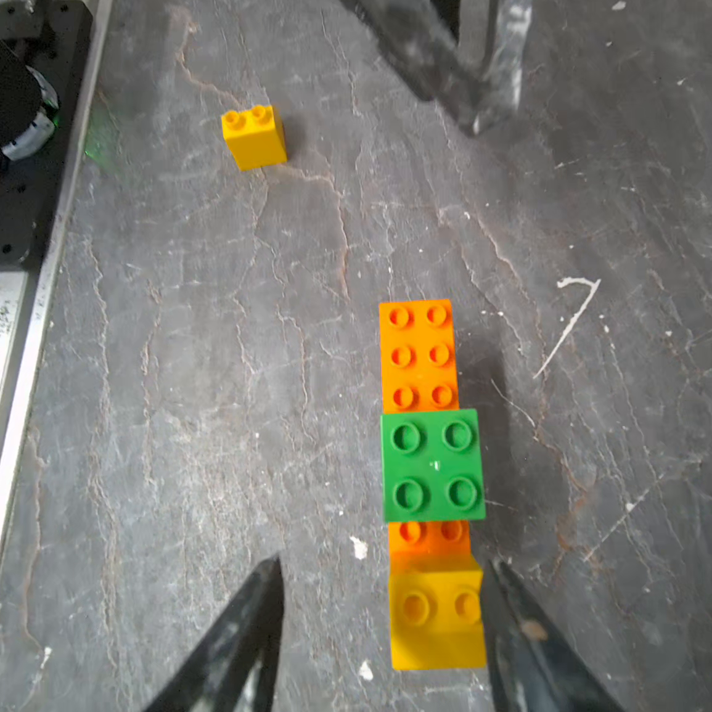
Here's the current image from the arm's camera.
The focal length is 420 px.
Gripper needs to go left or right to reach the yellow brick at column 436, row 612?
right
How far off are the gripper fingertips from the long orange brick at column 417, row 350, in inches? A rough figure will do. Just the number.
4
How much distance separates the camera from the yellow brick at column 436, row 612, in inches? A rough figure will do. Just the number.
5
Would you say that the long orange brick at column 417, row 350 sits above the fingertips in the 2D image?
yes
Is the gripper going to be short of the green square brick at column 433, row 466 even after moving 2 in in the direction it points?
no
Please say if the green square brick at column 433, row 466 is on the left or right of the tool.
right
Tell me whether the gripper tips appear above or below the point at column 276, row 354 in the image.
below
